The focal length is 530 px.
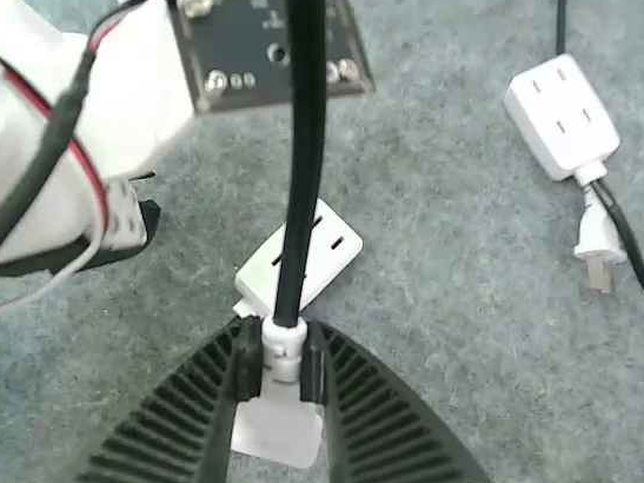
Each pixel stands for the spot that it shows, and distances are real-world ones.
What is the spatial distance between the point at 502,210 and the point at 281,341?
0.518 ft

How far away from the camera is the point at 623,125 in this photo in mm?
261

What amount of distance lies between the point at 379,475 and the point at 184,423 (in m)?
0.034

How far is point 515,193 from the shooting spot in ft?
0.814

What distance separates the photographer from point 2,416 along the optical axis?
20.9cm

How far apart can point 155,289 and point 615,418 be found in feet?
0.667

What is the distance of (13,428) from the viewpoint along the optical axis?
0.685 feet

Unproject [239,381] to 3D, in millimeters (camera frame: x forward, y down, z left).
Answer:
(111, 29, 17)

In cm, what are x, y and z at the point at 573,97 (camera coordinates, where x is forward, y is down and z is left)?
(23.6, -6.3, -11.1)

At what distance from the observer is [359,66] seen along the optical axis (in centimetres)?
11.2

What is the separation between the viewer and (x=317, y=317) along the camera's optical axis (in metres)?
0.227

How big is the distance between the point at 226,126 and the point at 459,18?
0.129 m

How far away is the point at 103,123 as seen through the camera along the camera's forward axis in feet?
0.394

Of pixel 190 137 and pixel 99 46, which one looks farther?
pixel 190 137

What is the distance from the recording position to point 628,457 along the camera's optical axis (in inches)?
8.81

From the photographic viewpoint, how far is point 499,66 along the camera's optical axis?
263 millimetres

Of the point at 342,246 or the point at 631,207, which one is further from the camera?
the point at 631,207

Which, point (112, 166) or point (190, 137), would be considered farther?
point (190, 137)

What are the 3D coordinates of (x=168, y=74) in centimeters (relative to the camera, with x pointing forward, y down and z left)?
(11.3, -3.5, 3.2)

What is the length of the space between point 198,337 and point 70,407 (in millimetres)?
56

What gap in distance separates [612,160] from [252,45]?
21.0 cm

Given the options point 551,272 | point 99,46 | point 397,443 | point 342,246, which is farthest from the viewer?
point 551,272

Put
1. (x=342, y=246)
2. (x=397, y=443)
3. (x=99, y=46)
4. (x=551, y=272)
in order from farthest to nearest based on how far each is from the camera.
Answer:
(x=551, y=272)
(x=342, y=246)
(x=99, y=46)
(x=397, y=443)
